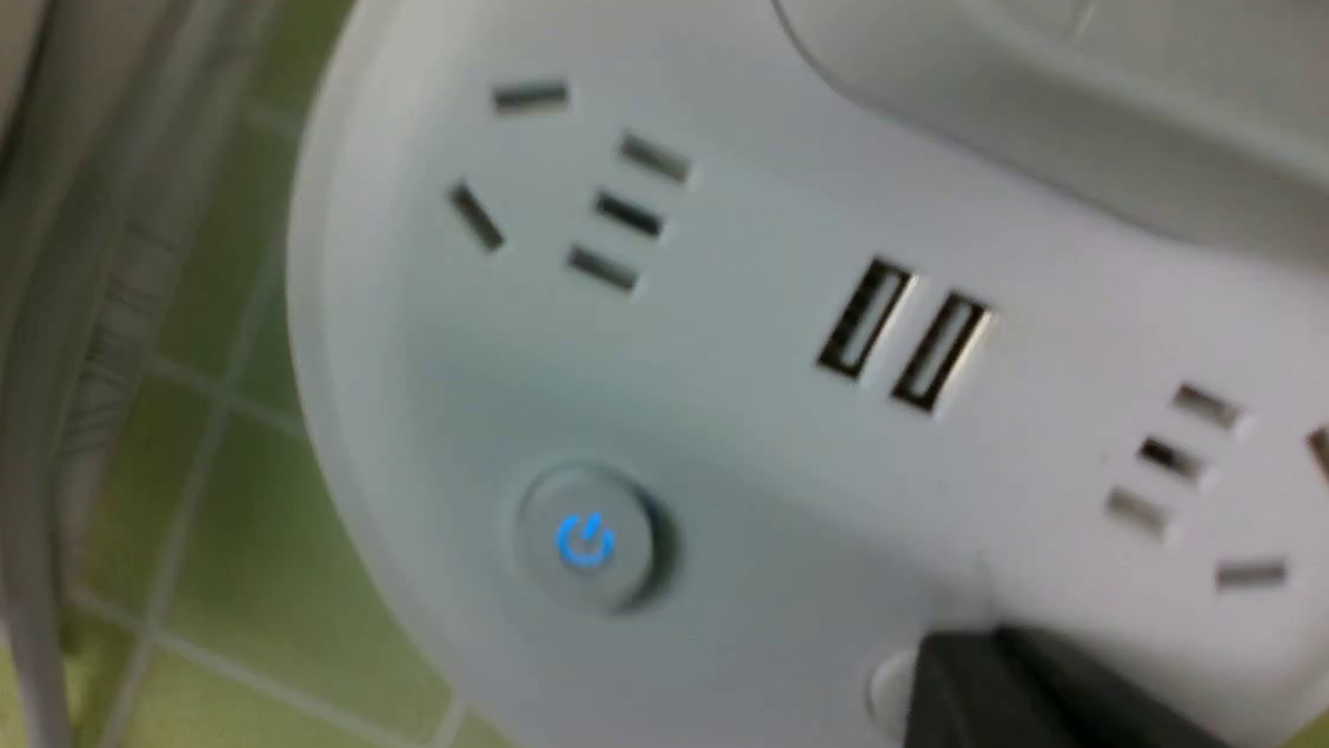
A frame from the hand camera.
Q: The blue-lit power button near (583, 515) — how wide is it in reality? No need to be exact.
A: Approximately 15 mm.
